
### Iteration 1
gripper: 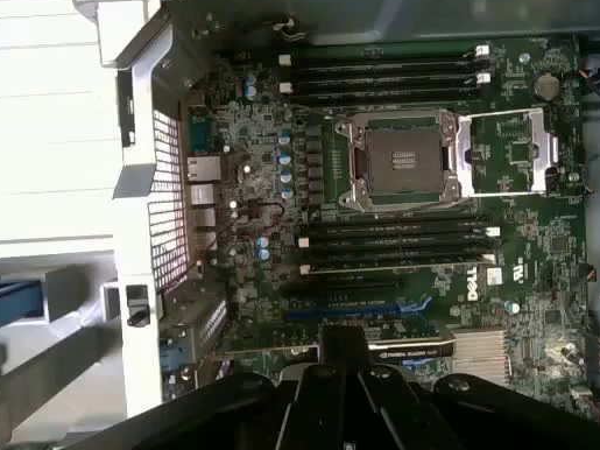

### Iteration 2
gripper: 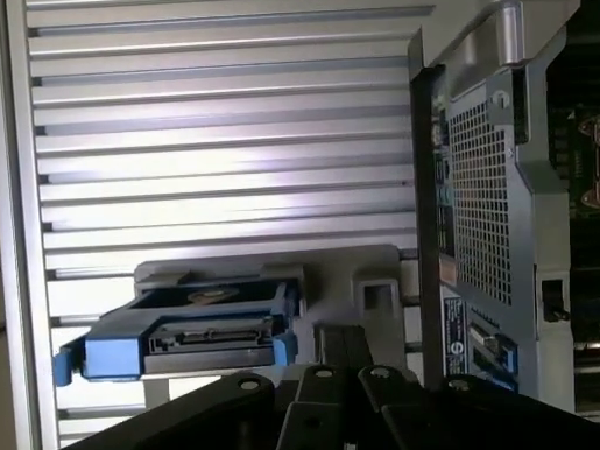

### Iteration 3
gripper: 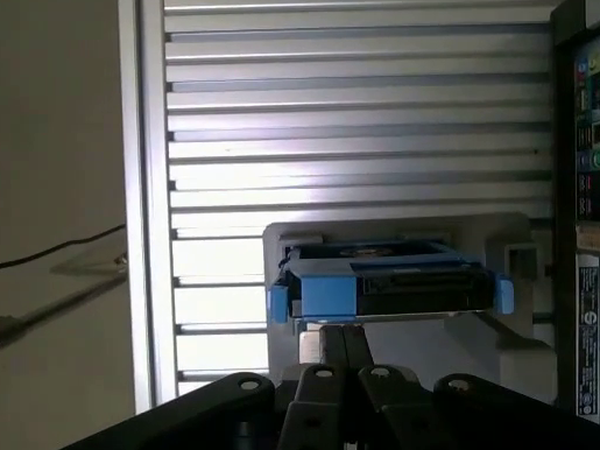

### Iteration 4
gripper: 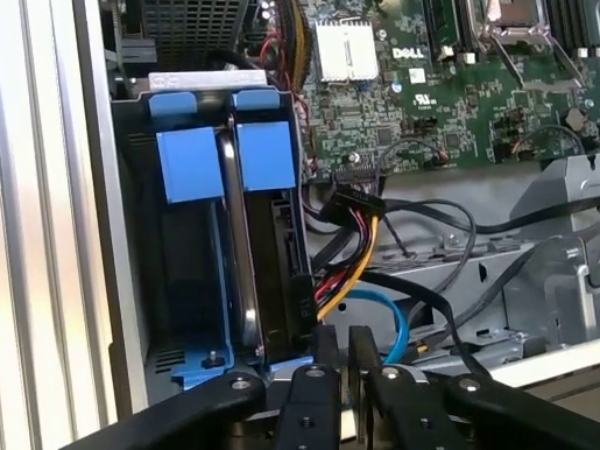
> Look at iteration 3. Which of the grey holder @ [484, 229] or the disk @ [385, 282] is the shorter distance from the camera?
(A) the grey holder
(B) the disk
B
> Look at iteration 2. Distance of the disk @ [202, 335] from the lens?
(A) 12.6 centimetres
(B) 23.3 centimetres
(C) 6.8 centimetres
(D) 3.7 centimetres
B
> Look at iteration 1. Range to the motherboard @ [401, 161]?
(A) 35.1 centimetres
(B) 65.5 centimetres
A
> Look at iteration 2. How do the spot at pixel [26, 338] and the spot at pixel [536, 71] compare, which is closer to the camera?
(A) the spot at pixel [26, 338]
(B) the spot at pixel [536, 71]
B
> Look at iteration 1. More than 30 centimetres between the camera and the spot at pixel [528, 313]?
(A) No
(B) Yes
B
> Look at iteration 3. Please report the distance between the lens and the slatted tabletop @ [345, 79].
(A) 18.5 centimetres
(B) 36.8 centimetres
B
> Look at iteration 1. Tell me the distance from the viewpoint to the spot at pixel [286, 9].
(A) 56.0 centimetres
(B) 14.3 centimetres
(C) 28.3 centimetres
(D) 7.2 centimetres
C
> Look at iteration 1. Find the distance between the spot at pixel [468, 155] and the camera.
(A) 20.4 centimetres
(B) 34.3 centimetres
B
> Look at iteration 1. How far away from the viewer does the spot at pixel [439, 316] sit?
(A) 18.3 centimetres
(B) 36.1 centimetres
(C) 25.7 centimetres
B
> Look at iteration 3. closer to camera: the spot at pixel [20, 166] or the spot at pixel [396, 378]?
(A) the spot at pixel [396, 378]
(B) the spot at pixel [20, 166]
A
